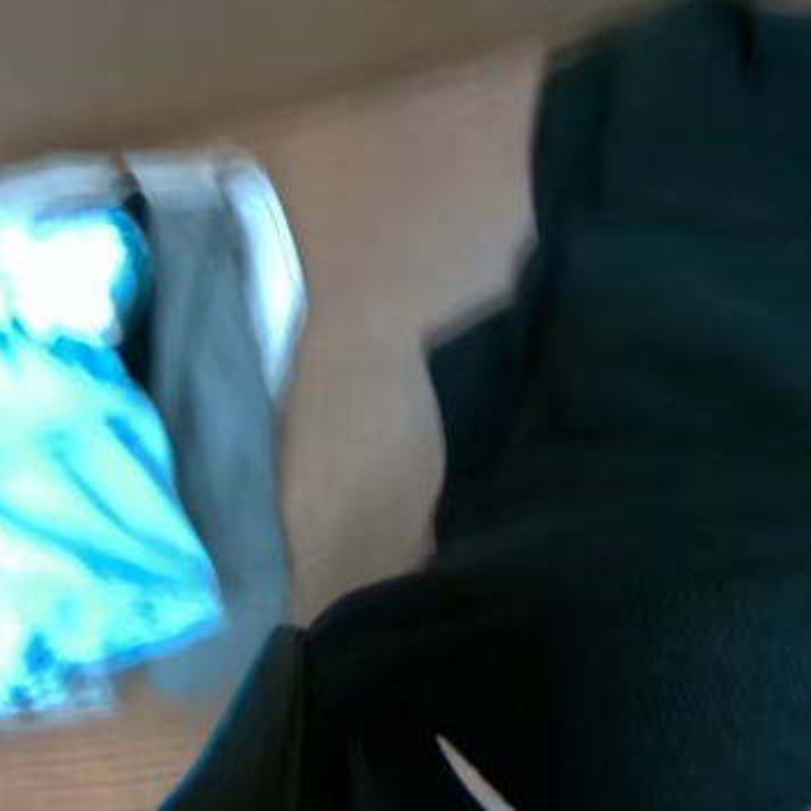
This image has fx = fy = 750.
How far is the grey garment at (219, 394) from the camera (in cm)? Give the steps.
Real size: about 26.0 cm
Edges: (218, 693), (221, 198)
Size in the image = sqrt((221 - 218)^2 + (693 - 198)^2) = 495 px
Distance from the camera = focal length * real size / size in the image = 750 * 26.0 / 495 = 39.4 cm
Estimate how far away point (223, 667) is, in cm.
39.3
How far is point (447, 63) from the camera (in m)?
0.464
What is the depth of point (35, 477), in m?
0.284
